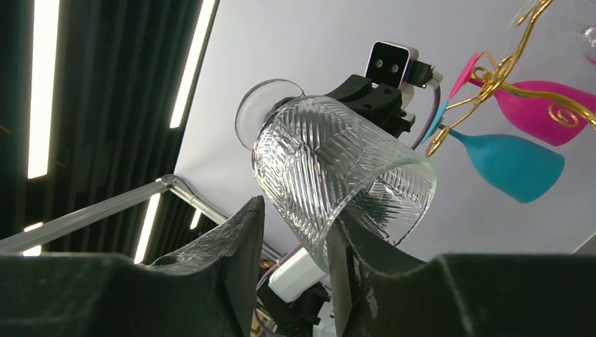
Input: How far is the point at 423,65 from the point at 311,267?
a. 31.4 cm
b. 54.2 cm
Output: a
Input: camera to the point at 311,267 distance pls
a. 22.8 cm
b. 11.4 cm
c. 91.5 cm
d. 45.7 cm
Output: d
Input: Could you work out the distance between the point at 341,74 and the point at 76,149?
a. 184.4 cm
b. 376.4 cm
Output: a
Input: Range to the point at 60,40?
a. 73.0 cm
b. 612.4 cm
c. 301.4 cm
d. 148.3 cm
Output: d
